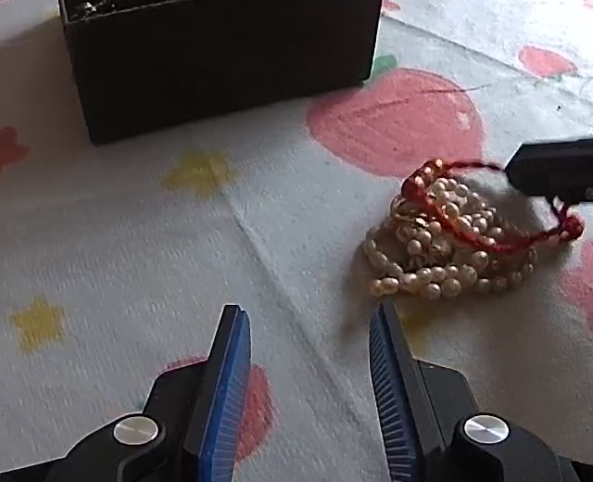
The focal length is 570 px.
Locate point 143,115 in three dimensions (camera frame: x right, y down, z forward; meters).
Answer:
(-0.060, -0.048, 0.214)

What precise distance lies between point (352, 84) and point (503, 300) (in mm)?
121

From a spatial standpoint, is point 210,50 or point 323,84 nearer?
point 210,50

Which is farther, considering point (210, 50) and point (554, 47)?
point (554, 47)

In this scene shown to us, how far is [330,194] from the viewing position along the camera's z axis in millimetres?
207

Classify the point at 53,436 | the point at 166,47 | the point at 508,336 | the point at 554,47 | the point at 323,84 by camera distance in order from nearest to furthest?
the point at 53,436
the point at 508,336
the point at 166,47
the point at 323,84
the point at 554,47

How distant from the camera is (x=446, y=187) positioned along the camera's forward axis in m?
0.20

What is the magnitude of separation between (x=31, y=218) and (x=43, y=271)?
26 mm

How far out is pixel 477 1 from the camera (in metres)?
0.31

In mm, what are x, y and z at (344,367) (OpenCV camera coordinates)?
(14, 37, 164)

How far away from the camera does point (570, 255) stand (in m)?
0.19

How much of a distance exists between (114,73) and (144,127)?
1.16 inches

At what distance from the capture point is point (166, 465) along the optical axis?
0.08m

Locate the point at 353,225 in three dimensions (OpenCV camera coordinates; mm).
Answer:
(20, -5, 198)

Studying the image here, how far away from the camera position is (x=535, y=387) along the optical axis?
0.523ft

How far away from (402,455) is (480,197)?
13.7 centimetres

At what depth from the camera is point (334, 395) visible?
0.16 meters

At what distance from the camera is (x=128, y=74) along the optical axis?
19.7 centimetres

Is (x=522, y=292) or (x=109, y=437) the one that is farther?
(x=522, y=292)

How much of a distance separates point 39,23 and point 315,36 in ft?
0.55

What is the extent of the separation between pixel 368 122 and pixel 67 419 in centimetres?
16.3

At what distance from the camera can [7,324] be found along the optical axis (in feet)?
0.54

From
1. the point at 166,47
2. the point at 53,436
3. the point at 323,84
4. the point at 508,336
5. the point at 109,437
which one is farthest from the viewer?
the point at 323,84
